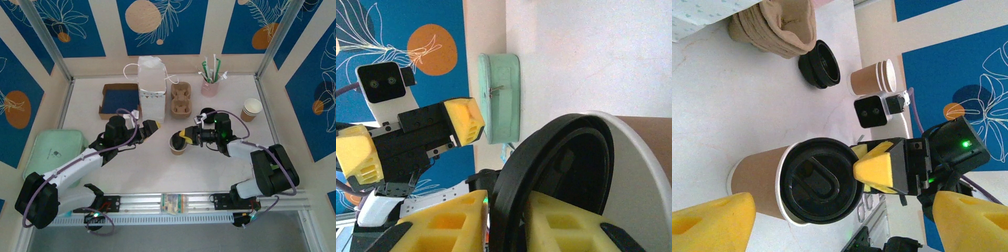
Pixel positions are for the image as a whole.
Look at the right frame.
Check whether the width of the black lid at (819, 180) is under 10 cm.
Yes.
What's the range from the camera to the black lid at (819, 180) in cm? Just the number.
19.2
